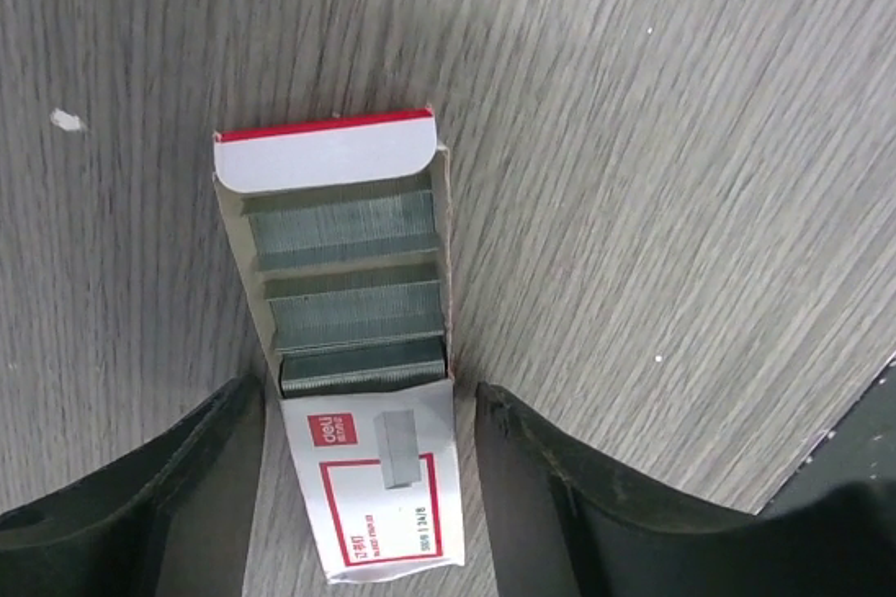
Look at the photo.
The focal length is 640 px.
fingertips → the small white-and-pink staple box near x=355, y=411:
1.0 cm
